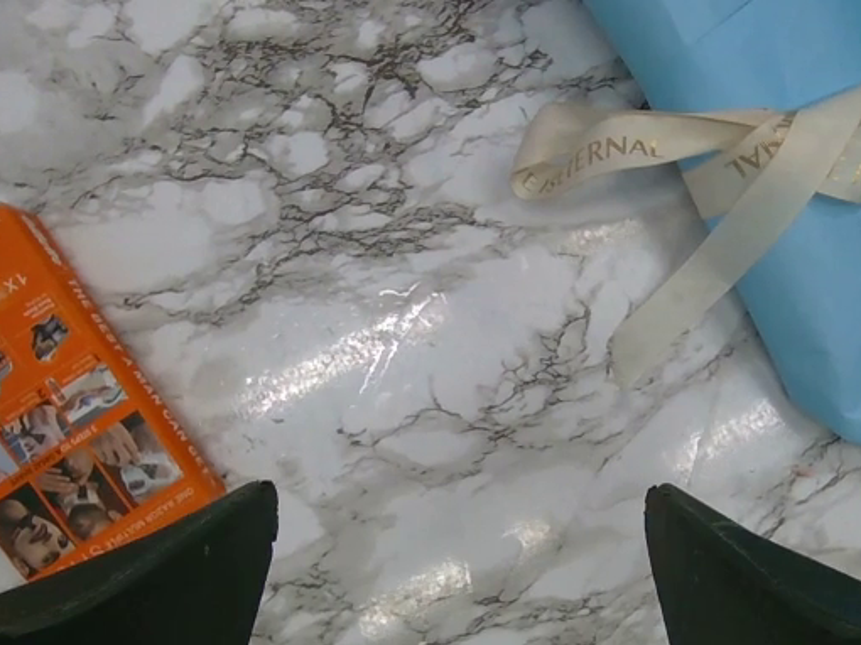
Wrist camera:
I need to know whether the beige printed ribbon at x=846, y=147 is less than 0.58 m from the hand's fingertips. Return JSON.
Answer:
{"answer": true}
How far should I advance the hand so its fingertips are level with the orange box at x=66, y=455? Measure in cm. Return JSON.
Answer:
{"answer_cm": 10.9}
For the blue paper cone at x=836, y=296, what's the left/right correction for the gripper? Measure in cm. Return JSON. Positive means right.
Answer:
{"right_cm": 17.2}
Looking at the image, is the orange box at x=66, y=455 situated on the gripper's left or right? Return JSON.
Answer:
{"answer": "left"}
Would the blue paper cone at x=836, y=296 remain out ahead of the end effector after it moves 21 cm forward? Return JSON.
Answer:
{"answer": false}
